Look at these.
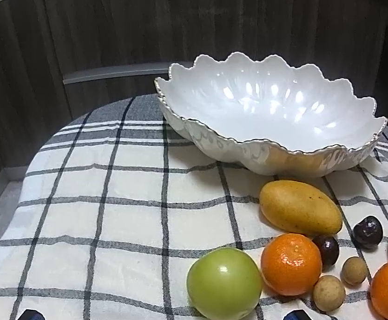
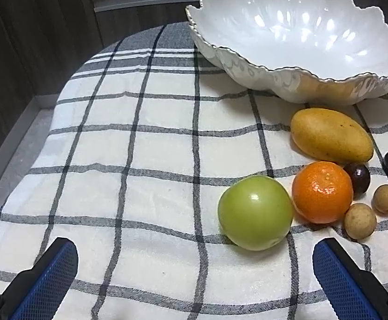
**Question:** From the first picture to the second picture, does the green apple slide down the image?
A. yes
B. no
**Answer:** B

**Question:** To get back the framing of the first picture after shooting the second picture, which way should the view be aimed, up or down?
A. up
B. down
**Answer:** A

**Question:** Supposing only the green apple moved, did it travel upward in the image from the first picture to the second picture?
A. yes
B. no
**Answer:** A

